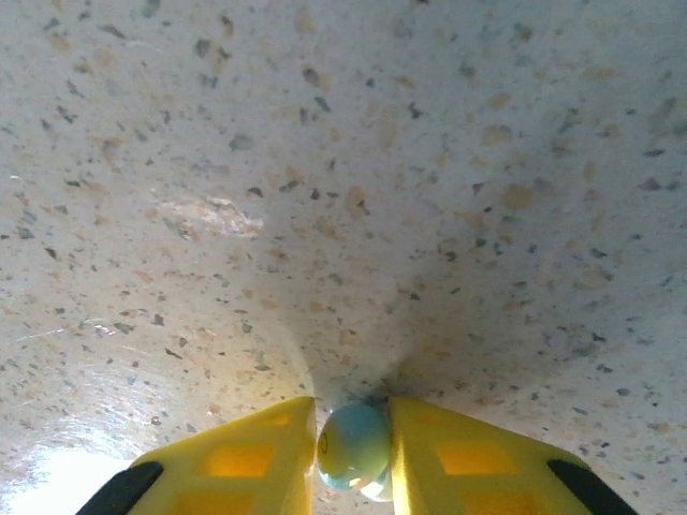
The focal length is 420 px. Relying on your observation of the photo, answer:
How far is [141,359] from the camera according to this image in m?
0.097

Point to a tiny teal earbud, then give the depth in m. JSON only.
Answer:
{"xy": [354, 442], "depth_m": 0.084}

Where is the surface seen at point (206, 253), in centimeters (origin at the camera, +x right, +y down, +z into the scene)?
(-2.5, -0.1, 7.7)

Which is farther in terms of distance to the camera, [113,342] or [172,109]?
[113,342]

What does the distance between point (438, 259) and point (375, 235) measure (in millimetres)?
11

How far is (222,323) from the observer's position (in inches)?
3.39

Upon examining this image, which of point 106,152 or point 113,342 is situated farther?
point 113,342

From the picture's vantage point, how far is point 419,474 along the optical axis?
6.1 centimetres

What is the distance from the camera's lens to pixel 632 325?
0.233ft

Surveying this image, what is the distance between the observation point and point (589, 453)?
0.091 meters

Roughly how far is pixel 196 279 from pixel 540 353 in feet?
0.217

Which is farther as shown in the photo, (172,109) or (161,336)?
(161,336)

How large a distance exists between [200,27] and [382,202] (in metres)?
0.035

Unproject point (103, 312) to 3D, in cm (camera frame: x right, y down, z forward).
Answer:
(-5.2, 1.1, 9.0)

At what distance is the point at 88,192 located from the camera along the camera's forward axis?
0.239 ft

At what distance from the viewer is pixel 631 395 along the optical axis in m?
0.080

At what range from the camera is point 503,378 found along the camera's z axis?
82mm

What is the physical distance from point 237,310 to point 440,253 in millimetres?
41
